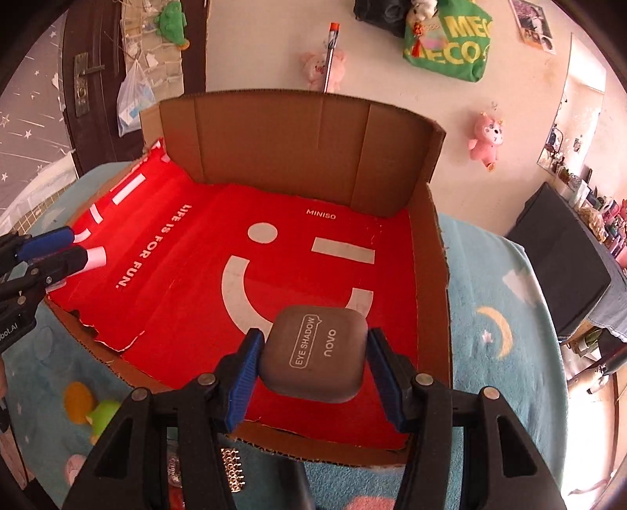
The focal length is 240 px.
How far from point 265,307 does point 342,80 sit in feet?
3.462

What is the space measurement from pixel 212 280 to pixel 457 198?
1.210m

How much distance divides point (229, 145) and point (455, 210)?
117.6 cm

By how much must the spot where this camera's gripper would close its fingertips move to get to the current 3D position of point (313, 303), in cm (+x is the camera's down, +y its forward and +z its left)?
(-1.1, 7.3, 0.2)

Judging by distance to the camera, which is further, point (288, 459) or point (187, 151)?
point (187, 151)

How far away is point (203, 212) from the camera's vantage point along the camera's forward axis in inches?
10.21

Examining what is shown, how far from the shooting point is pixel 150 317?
0.171 metres

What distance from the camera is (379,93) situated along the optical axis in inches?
31.17

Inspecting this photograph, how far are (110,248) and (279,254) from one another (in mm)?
202

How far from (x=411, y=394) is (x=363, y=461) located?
65 millimetres

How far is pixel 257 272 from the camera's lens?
217 mm

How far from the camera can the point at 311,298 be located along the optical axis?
206mm

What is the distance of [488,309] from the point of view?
219 mm

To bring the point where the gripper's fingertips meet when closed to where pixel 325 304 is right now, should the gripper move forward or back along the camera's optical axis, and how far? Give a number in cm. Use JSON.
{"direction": "forward", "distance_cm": 7.4}

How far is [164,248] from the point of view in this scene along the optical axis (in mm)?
221

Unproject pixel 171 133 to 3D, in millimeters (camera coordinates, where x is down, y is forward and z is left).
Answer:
(-196, 252, 201)

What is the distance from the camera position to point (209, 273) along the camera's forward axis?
0.207m

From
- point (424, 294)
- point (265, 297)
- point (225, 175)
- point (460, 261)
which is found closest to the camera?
point (424, 294)

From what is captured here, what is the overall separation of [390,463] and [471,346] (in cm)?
14.9

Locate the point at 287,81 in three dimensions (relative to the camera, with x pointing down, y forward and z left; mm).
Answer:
(-891, 853, 126)

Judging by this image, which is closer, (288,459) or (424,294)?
(288,459)

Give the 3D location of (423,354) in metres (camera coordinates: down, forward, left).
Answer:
(0.053, 0.137, -0.070)

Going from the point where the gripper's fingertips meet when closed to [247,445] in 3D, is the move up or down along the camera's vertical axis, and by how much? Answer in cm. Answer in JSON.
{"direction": "down", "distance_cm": 8.0}

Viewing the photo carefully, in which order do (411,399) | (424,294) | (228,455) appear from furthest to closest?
(424,294)
(228,455)
(411,399)

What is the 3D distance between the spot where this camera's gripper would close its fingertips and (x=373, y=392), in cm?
6.8

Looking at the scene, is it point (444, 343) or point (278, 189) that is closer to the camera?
point (444, 343)

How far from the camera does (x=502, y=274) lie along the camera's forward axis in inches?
10.23
